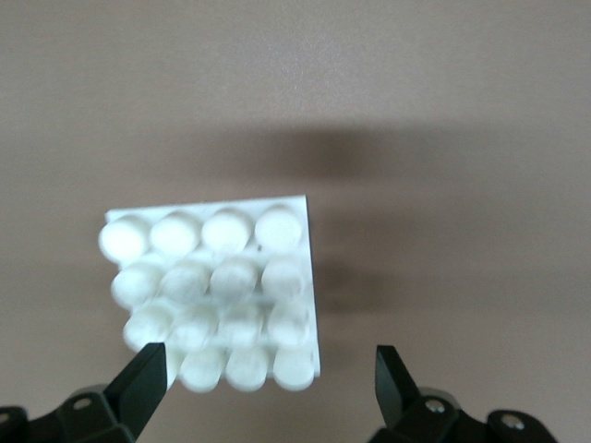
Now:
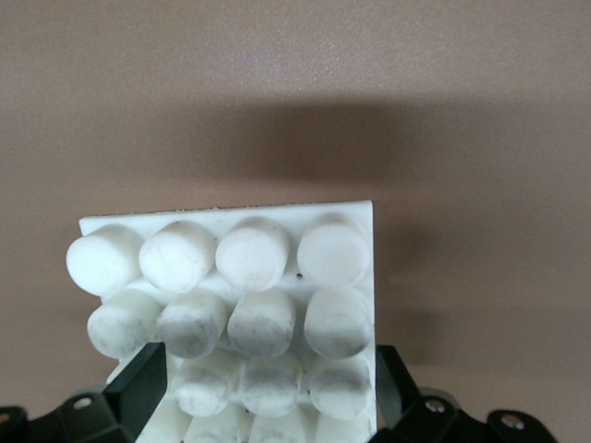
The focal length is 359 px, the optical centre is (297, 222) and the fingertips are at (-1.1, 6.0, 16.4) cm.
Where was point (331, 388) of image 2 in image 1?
[281, 325]
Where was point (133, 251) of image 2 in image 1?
[145, 232]
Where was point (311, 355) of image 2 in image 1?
[268, 303]
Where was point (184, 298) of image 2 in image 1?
[179, 264]
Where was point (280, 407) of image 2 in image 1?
[247, 338]
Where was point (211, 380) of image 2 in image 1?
[199, 321]
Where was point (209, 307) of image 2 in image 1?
[197, 271]
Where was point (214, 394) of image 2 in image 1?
[201, 333]
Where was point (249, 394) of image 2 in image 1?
[225, 333]
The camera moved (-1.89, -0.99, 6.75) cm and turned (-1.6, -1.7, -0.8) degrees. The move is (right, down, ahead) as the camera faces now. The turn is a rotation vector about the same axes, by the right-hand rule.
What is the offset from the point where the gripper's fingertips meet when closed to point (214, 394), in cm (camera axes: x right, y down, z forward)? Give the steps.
In image 1: (201, 333)
Lens distortion: small
Without the rotation = (201, 333) rotated by (1.6, 1.7, 0.8) degrees = (212, 320)
Disparity in y = 320 - 394 = -74 px
Pixels from centre = 320 - 222 = 98 px
Depth = (focal length · move down - pixels from centre · move ahead) / disparity = (359 · (-0.99) - 98 · 6.75) / (-74) = (-355.41 - 661.5) / (-74) = -1016.91 / (-74) = 13.7 cm
Right of the camera = (x - centre x) · depth / focal length = (214 - 297) · 13.7 / 359 = -3.2 cm
Down from the camera = (y - centre y) · depth / focal length = (394 - 222) · 13.7 / 359 = 6.6 cm
From the fingertips = (right, down, depth) - fingertips = (-3.2, 6.6, 13.7) - (-1.1, 6.0, 16.4) = (-2.1, 0.6, -2.7) cm
Between the fingers? maybe
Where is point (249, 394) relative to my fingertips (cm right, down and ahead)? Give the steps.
In image 1: (225, 333)
Lens distortion: small
Without the rotation = (225, 333) rotated by (1.6, 1.7, 0.8) degrees = (235, 321)
Disparity in y = 321 - 394 = -73 px
Pixels from centre = 321 - 222 = 99 px
Depth = (focal length · move down - pixels from centre · move ahead) / disparity = (359 · (-0.99) - 99 · 6.75) / (-73) = (-355.41 - 668.25) / (-73) = -1023.66 / (-73) = 14.0 cm
Right of the camera = (x - centre x) · depth / focal length = (249 - 297) · 14.0 / 359 = -1.9 cm
Down from the camera = (y - centre y) · depth / focal length = (394 - 222) · 14.0 / 359 = 6.7 cm
From the fingertips = (right, down, depth) - fingertips = (-1.9, 6.7, 14.0) - (-1.1, 6.0, 16.4) = (-0.8, 0.7, -2.4) cm
Between the fingers? yes
